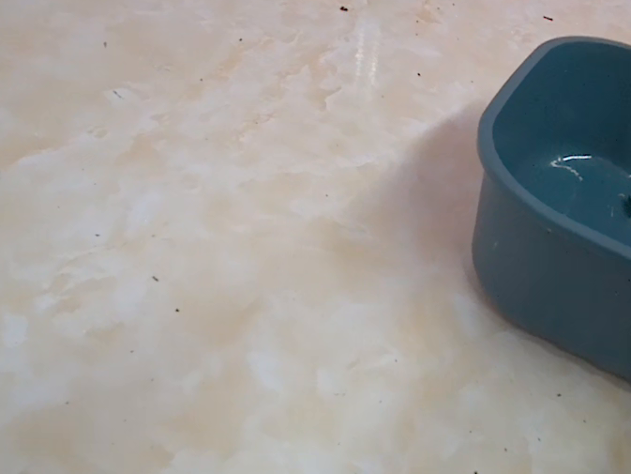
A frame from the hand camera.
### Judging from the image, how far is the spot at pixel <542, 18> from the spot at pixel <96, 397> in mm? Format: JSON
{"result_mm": 414}

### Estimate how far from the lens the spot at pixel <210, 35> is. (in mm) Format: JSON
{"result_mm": 406}

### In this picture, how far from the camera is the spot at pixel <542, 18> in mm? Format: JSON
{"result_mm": 481}

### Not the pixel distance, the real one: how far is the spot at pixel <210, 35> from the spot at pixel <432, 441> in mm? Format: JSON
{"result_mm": 279}

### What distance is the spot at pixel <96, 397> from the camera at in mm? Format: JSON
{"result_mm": 226}

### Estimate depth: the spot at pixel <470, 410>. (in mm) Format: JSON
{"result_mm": 223}

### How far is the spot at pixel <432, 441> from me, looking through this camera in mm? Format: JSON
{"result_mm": 214}

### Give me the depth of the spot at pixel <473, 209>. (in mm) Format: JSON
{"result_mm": 305}

